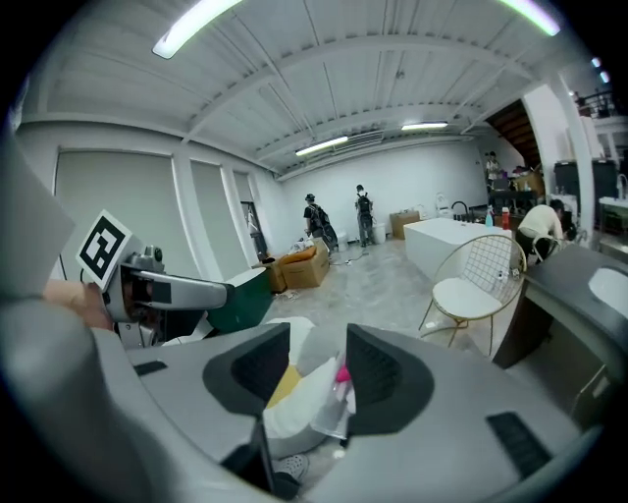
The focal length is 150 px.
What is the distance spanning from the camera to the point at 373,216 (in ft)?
12.840

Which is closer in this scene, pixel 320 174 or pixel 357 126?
pixel 357 126

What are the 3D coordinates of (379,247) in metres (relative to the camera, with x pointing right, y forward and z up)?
(1.462, 3.450, 0.133)

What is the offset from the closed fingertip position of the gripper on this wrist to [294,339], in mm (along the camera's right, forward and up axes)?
(-162, 842, -556)

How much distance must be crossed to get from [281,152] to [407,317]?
158.47 inches

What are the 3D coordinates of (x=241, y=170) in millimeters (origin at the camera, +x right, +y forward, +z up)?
(-1681, 2788, 1793)

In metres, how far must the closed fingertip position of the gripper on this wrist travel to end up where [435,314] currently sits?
1.457

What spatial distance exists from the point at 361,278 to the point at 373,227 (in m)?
1.975

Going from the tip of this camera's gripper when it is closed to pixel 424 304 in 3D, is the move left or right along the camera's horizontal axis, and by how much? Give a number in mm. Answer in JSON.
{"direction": "right", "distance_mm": 1021}

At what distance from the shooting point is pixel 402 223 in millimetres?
3356

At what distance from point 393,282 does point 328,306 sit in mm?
894

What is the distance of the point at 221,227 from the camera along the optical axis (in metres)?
2.213

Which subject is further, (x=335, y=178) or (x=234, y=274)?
(x=335, y=178)

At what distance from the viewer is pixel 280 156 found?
3.378m

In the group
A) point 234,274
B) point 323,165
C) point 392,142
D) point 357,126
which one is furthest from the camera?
point 323,165

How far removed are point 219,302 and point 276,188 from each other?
448.9 centimetres

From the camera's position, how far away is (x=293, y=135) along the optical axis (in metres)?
2.564

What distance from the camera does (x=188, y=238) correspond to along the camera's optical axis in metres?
1.617

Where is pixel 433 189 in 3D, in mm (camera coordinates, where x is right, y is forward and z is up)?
(3336, 3512, 1854)

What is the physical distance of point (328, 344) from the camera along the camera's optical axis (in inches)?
31.31

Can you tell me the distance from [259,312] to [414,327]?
168.3cm

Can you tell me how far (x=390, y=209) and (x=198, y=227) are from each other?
4435 mm

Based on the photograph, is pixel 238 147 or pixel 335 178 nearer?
pixel 238 147

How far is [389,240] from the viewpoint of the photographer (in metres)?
3.768

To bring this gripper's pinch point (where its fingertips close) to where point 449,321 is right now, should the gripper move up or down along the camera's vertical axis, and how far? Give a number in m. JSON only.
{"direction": "down", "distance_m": 0.505}

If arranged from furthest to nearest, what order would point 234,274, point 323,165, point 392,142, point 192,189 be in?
1. point 323,165
2. point 392,142
3. point 234,274
4. point 192,189

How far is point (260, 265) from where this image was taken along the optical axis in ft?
7.521
